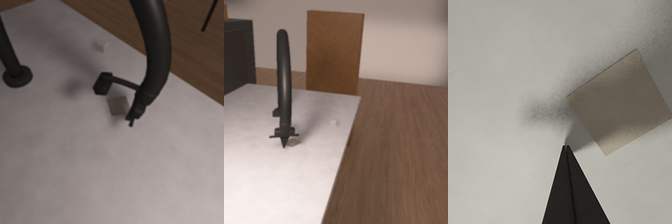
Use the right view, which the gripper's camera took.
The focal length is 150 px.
> Estimate depth: the point at x=465, y=171. (in centimeters)
13.3 cm
> How far is the tile near x=620, y=104 from me, looking through this camera in centimeters?
11.9 cm
> Looking at this photo, what's the depth of the point at x=527, y=12 in centimeters?
10.5 cm
> From where this photo was taken, how far away is the point at x=498, y=129 in centimeters?
12.4 cm
